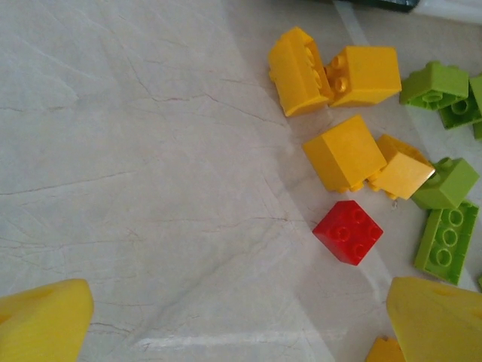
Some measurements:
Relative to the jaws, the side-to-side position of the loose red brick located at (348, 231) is 2.8 inches to the right.
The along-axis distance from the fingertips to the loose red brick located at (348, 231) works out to 3.5 inches.
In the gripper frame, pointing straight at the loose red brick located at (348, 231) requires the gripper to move down.
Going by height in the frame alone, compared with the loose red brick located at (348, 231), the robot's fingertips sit lower.
